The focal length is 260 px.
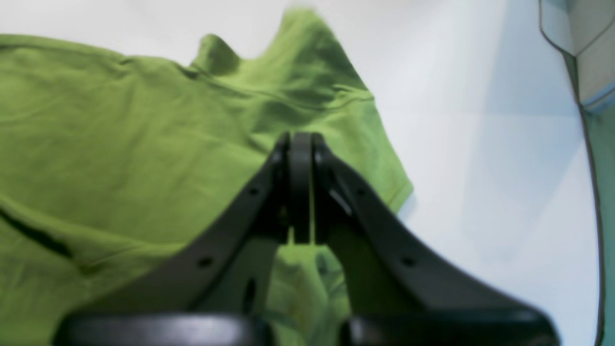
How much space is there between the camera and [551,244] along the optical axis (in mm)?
254

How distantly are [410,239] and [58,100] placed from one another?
0.275 metres

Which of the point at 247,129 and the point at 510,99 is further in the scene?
the point at 510,99

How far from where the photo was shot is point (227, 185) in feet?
0.683

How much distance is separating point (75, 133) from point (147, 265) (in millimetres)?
118

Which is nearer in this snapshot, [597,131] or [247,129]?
[247,129]

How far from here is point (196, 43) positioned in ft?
0.825

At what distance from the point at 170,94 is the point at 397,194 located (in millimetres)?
217

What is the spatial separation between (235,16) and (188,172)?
0.179 metres

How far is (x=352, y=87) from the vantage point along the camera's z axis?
252mm

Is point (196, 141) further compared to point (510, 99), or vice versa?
point (510, 99)

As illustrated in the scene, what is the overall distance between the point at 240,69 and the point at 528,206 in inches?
12.44

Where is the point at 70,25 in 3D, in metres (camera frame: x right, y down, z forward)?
(-0.212, -0.132, 0.231)

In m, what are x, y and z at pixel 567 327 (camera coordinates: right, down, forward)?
(0.230, 0.137, 0.229)

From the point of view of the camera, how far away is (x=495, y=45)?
35.0 centimetres

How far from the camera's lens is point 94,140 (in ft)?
0.658

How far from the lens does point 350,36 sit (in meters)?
0.300

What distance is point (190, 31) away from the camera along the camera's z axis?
0.255m

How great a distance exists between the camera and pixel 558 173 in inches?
11.34

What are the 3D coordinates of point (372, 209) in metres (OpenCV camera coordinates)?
(0.018, 0.010, 0.075)

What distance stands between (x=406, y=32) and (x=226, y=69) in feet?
0.742
